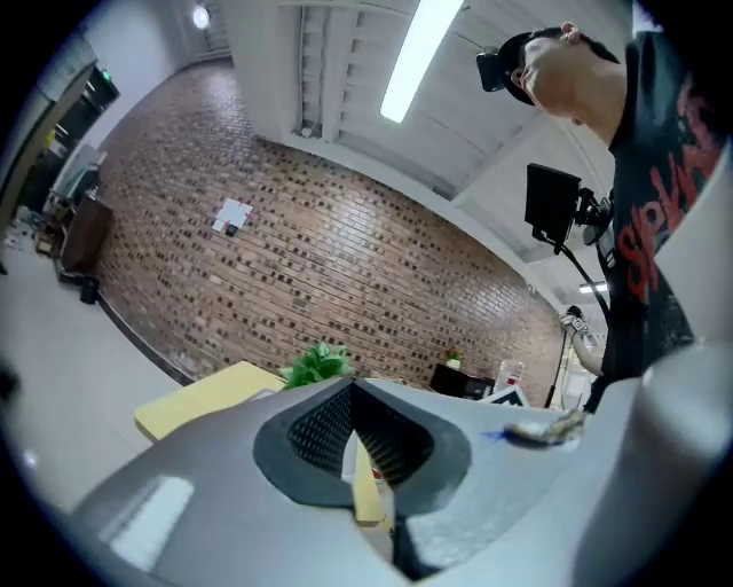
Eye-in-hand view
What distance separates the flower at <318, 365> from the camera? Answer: 45.5 centimeters.
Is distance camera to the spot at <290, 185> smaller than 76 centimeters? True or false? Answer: False.
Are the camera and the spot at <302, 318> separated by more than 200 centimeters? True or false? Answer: False.
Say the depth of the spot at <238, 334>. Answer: 116.9 centimeters.
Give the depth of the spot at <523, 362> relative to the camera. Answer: 194.8 centimeters.
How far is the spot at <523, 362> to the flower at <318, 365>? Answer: 297.6 centimeters.
